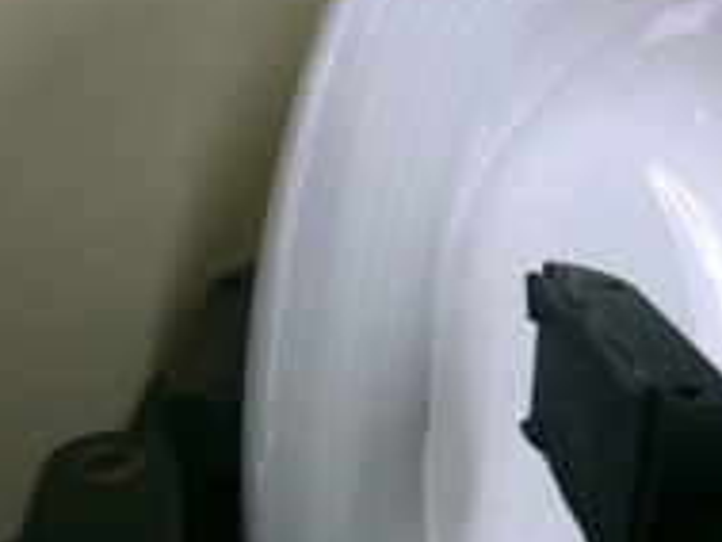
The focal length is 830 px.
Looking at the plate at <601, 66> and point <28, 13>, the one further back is the plate at <601, 66>.
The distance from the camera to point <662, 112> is 17.7 centimeters.
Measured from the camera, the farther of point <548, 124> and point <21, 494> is point <548, 124>.
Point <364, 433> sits 7.8 centimeters from the camera.
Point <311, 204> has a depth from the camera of 7.3 centimeters.
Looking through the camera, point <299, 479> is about 7.2 centimeters away.
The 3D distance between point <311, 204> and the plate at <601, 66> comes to 11.0 centimeters.
